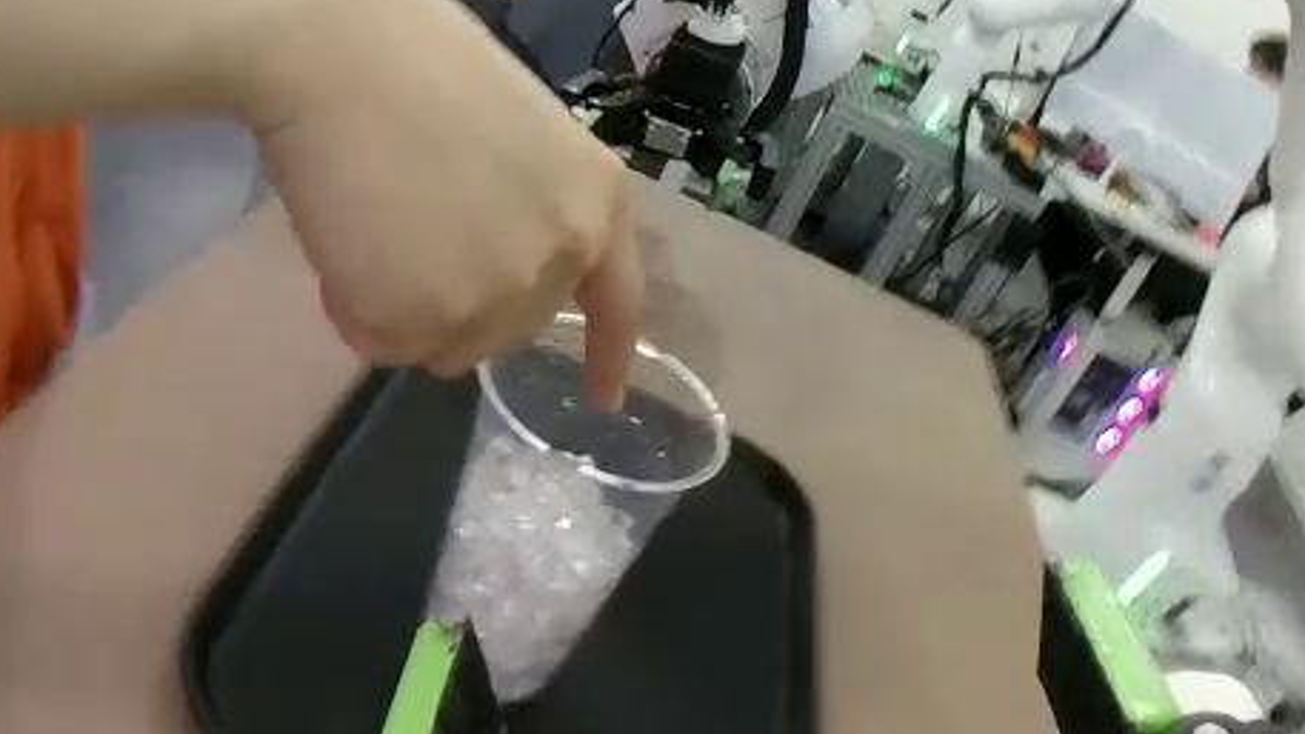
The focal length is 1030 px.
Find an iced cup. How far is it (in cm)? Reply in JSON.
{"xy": [569, 484], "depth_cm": 32.0}
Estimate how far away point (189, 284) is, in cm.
51.0
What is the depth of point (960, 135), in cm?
252.3
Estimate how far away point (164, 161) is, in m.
2.174
